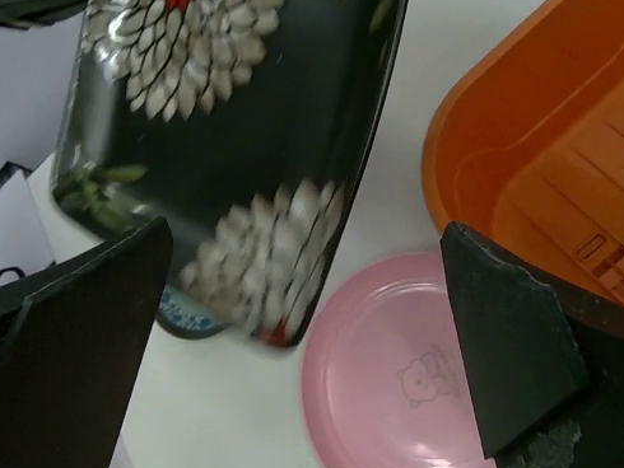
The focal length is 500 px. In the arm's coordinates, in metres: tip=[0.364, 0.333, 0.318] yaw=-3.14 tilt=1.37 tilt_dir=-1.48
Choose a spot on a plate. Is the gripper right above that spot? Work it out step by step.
Plate: at (233, 73)
Going straight down, the gripper lands at: (472, 352)
Gap right in the picture ~ -0.049 m
Gap up in the picture ~ 0.090 m
Picture right, in the arm's axes = (cos(yaw), sin(yaw)) = (cos(-3.14), sin(-3.14)) = (-1.000, -0.002)
Picture up, in the arm's axes = (-sin(yaw), cos(yaw)) = (0.002, -1.000)
Move = gap right * picture right + gap up * picture up = -0.049 * (-1.000, -0.002) + 0.090 * (0.002, -1.000) = (0.049, -0.090) m
New position = tip + move = (0.364, 0.333) + (0.049, -0.090) = (0.413, 0.243) m
Distance to move = sqrt(0.049**2 + (-0.090)**2) = 0.102 m
Lined up (within 0.02 m)? 0.102 >= 0.02, so no
